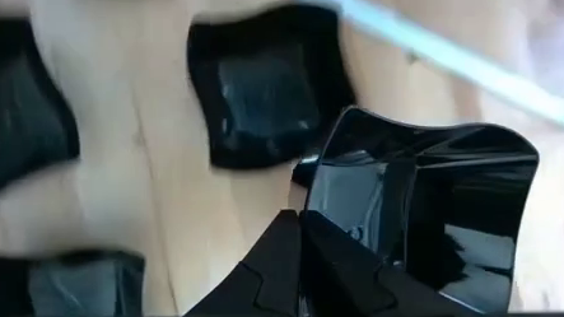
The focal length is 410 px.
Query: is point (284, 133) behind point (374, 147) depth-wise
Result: yes
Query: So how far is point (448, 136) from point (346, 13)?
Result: 155 mm
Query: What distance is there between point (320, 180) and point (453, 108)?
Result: 188 mm
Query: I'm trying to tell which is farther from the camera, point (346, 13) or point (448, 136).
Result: point (346, 13)
